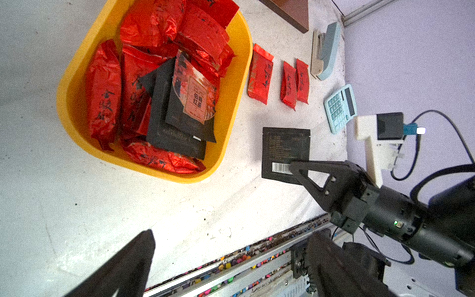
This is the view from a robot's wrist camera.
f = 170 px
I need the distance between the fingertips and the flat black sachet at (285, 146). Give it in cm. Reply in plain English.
The flat black sachet at (285, 146) is 21.4 cm away.
